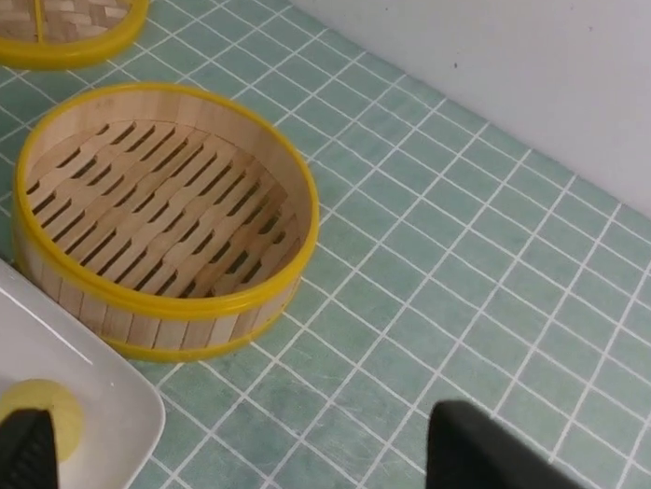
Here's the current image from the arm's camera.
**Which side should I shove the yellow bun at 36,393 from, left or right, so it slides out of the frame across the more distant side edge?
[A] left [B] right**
A

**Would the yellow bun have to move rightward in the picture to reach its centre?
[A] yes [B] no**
A

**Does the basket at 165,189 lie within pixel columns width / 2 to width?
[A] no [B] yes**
A

